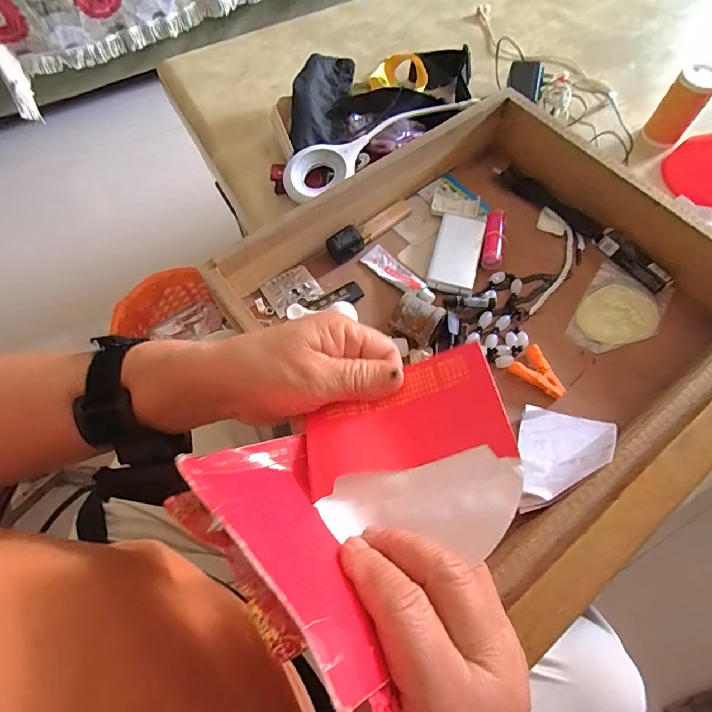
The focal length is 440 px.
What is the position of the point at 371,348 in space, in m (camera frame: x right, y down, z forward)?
(0.009, -0.004, 0.255)

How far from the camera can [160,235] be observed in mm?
1812

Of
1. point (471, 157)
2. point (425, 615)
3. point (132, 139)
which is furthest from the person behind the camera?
point (132, 139)

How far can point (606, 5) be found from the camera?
799 millimetres

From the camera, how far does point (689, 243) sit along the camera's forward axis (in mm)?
463

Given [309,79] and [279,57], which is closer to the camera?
[309,79]

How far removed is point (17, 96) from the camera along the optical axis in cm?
122.8

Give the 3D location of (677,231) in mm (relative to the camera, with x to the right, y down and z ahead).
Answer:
(342, -132, 468)

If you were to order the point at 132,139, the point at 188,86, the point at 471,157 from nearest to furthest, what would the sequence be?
1. the point at 471,157
2. the point at 188,86
3. the point at 132,139

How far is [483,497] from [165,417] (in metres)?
0.185

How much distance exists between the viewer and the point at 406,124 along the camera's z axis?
567 millimetres

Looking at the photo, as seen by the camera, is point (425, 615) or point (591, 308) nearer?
point (425, 615)

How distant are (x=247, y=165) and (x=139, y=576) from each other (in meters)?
0.547

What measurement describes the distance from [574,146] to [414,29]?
0.441 metres

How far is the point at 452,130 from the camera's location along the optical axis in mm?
525

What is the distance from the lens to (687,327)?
0.471m

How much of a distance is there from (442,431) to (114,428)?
7.65 inches

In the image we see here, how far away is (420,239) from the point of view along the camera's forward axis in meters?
0.530

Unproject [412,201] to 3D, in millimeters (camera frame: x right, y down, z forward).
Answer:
(72, -196, 558)

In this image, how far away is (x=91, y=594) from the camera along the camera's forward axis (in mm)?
210

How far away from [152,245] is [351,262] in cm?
158.7

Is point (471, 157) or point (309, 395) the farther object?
point (471, 157)

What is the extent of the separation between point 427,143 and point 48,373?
447 mm
